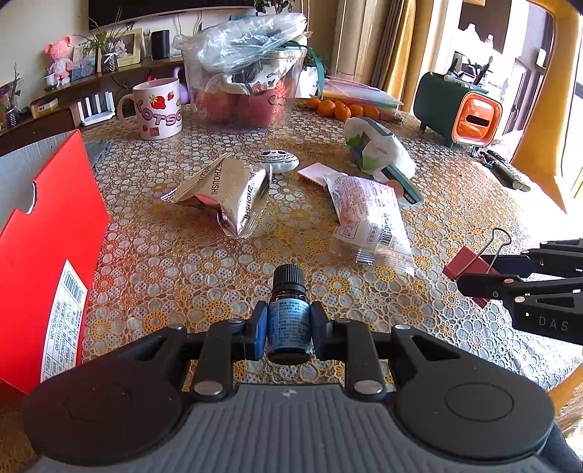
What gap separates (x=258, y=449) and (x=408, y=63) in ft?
6.245

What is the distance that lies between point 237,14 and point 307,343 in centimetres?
204.2

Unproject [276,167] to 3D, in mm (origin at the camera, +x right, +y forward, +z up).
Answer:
(-13, 301, 85)

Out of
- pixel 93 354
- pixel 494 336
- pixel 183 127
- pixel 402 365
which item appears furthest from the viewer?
pixel 183 127

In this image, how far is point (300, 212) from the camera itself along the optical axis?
0.920ft

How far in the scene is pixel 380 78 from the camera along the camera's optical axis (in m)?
1.420

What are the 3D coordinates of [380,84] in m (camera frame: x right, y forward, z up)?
(0.580, 1.442, 0.993)

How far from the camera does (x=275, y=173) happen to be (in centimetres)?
33.3

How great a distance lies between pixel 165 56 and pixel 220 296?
1867 millimetres

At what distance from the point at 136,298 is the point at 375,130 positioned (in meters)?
0.329

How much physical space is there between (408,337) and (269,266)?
155 millimetres

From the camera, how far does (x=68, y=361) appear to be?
0.413 feet

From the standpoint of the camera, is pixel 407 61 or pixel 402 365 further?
pixel 407 61

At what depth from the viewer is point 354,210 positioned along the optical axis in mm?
221

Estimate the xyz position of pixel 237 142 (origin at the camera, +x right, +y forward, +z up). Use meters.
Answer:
(-0.077, 0.394, 0.153)

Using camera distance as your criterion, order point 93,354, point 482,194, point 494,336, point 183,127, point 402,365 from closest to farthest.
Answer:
point 402,365
point 93,354
point 494,336
point 482,194
point 183,127

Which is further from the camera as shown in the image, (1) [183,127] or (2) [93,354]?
(1) [183,127]

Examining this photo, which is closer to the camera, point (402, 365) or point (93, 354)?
point (402, 365)

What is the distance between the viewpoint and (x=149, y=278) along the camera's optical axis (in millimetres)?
204

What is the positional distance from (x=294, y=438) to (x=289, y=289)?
0.103 meters

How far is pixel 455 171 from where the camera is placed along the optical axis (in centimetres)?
41.2

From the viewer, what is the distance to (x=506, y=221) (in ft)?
1.050

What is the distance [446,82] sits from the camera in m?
0.427
